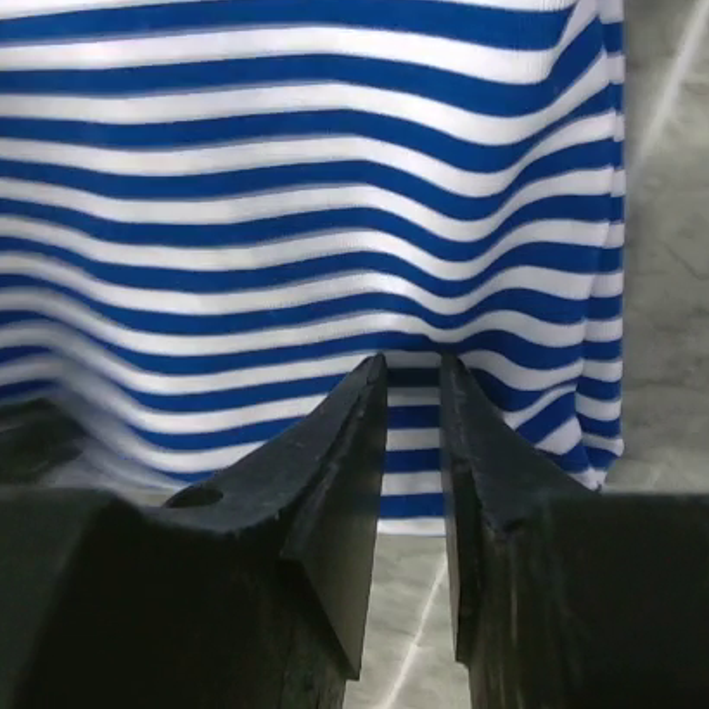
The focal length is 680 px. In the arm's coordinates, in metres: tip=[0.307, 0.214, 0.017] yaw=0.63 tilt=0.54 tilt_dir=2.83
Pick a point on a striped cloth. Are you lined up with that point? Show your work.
Striped cloth: at (220, 139)
Where the gripper would land: (411, 374)
Offset right in the picture ≈ -0.035 m
Offset up in the picture ≈ 0.052 m
Picture right, in the arm's axes = (cos(yaw), sin(yaw)) = (cos(0.63), sin(0.63)) = (0.808, 0.589)
Picture up, in the arm's axes = (-sin(yaw), cos(yaw)) = (-0.589, 0.808)
Move = offset right × picture right + offset up × picture up = -0.035 × (0.808, 0.589) + 0.052 × (-0.589, 0.808) = (-0.059, 0.021) m
New position = tip + move = (0.307, 0.214) + (-0.059, 0.021) = (0.248, 0.235) m
Distance to move = √((-0.059)² + 0.021²) = 0.063 m
Lined up (within 0.02 m)? 0.063 ≥ 0.02, so no
